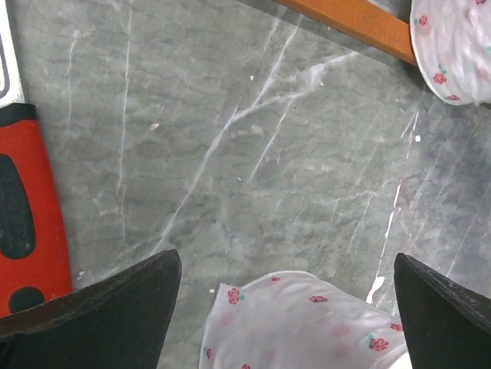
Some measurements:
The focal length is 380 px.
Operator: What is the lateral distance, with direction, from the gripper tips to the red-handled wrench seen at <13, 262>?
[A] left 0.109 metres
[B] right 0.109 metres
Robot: [A]
